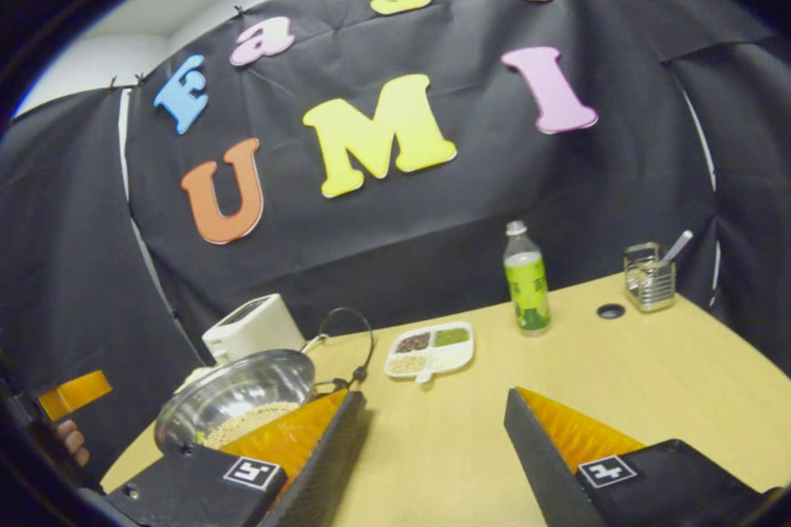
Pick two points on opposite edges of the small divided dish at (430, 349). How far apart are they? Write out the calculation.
Actual size ~ 16.6 cm
Edge pixels: (385, 364), (473, 344)
Apparent size = sqrt((473 - 385)**2 + (364 - 344)**2) = 90 px
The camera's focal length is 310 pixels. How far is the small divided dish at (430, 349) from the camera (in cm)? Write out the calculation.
Depth = focal length * actual size / apparent size = 310 * 16.6 / 90 = 57.2 cm
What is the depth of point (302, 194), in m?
0.735
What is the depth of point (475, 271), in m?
0.776
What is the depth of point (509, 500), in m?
0.210
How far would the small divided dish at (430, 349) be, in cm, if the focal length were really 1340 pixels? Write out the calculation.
Depth = focal length * actual size / apparent size = 1340 * 16.6 / 90 = 247.2 cm
